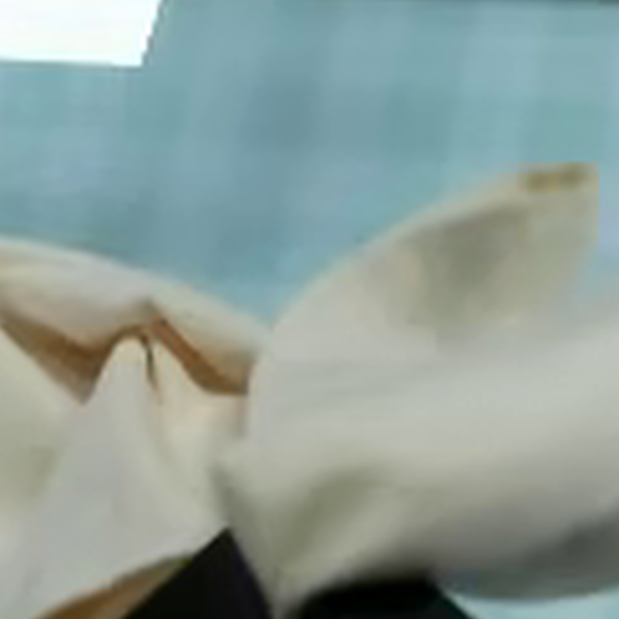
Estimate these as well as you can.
Question: Camera-to-point at 235,159 range?
Answer: The depth is 63.5 cm.

Question: Camera-to-point at 63,134 range?
Answer: The depth is 66.8 cm.

Question: Camera-to-point at 17,58 range?
Answer: The depth is 69.5 cm.

Question: Camera-to-point at 98,210 range?
Answer: The depth is 64.6 cm.

Question: Camera-to-point at 200,38 range?
Answer: The depth is 66.5 cm.

Question: Camera-to-point at 251,241 range?
Answer: The depth is 61.7 cm.

Question: Say whether the point at 215,17 is located less than 40 cm from the camera that shot this.
Answer: No

